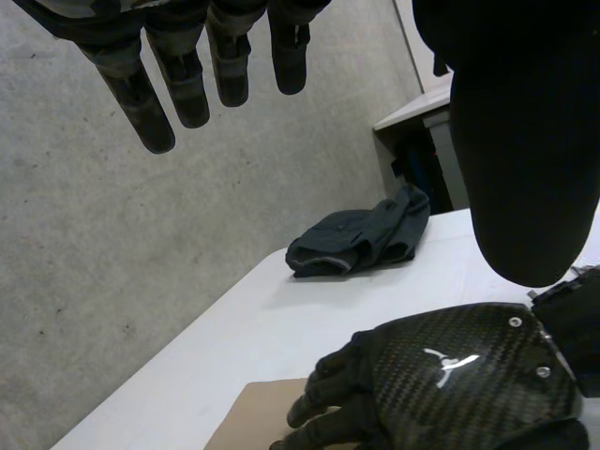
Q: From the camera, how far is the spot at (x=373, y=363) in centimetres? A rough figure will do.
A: 22 centimeters
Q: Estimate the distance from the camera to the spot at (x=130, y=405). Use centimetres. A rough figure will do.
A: 55 centimeters
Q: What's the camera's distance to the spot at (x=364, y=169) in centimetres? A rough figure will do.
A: 160 centimeters
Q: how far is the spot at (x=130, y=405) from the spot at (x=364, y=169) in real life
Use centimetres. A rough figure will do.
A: 128 centimeters
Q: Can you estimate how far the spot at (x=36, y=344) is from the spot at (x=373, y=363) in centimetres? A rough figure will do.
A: 57 centimeters
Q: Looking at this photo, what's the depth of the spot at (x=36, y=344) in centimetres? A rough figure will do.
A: 55 centimeters
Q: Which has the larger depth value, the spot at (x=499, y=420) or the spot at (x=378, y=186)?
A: the spot at (x=378, y=186)
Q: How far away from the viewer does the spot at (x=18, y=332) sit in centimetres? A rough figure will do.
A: 54 centimeters
